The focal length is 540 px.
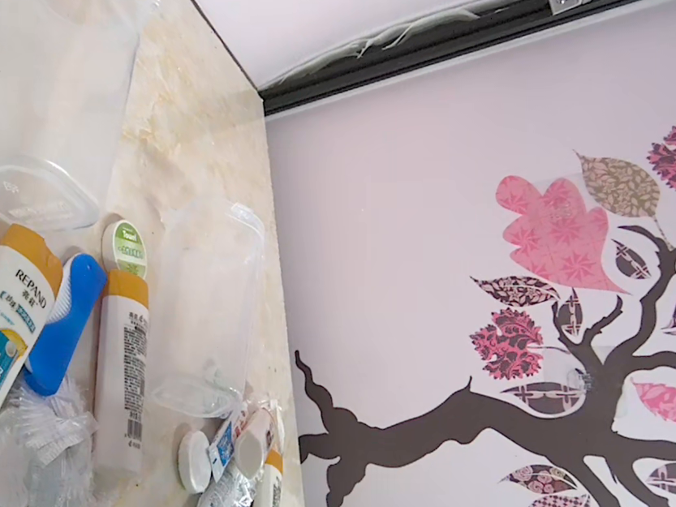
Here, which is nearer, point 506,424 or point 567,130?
point 506,424

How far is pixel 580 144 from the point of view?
84.5 cm

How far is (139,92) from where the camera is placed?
43.5 centimetres

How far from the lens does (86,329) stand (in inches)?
11.87

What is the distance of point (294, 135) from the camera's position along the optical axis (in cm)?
91.2

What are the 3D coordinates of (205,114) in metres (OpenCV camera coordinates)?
(-0.142, -0.139, 0.582)

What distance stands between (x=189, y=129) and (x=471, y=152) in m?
0.459

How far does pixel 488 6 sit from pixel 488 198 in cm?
24.5

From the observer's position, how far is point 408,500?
2.614ft

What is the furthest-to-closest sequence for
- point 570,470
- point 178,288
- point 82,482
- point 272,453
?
point 570,470, point 272,453, point 178,288, point 82,482

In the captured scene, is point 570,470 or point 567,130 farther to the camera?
point 567,130

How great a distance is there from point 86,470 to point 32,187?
0.143 m

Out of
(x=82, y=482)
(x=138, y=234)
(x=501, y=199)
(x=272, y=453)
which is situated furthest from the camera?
(x=501, y=199)

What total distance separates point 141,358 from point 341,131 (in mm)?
632

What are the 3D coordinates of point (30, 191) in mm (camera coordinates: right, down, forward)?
(-135, -28, 220)

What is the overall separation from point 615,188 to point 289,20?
458mm

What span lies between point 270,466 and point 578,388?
42.5 centimetres

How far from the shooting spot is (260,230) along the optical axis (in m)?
0.442

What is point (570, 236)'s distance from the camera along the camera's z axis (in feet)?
2.715

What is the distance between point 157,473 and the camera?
365 millimetres

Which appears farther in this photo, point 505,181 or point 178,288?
point 505,181

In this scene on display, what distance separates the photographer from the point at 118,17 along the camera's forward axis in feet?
0.889

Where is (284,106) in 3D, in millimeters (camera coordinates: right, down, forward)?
(-93, -217, 907)
